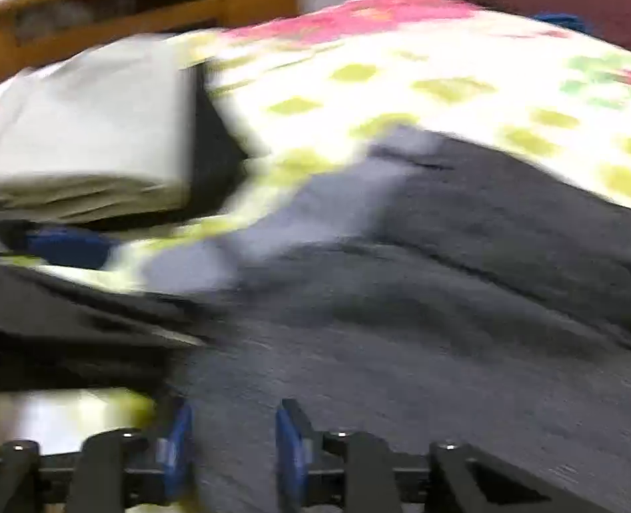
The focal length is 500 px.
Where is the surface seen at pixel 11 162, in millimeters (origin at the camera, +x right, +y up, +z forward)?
(-205, 69, 290)

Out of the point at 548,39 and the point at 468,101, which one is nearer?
the point at 468,101

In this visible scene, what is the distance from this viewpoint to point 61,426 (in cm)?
18.5

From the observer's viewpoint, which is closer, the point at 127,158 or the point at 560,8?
the point at 127,158

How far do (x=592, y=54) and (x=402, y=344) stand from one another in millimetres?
966

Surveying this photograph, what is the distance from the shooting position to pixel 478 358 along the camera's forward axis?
0.207 m

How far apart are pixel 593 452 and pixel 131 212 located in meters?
0.296

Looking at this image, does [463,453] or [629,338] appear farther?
[629,338]

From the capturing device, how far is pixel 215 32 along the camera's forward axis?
0.921 m

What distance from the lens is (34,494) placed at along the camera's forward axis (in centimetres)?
6.9

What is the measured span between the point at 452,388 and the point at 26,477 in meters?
0.166

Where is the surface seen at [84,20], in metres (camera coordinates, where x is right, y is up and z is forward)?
(-0.613, 0.674, 1.160)

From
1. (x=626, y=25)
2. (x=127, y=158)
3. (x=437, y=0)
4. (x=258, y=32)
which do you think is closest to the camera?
(x=127, y=158)

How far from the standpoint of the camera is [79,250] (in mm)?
208

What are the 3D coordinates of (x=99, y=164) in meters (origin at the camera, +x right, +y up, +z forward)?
(-0.139, 0.062, 0.298)

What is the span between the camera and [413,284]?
0.230 metres

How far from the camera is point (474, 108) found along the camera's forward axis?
0.487 metres

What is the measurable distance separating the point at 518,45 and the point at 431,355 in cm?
83.8

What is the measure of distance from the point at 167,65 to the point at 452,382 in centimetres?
35.4

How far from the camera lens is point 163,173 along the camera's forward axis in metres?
0.313

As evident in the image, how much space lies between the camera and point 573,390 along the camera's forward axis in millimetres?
191

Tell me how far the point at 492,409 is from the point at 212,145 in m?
0.273

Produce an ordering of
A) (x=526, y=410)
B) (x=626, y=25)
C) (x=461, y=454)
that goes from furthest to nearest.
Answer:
(x=626, y=25)
(x=526, y=410)
(x=461, y=454)
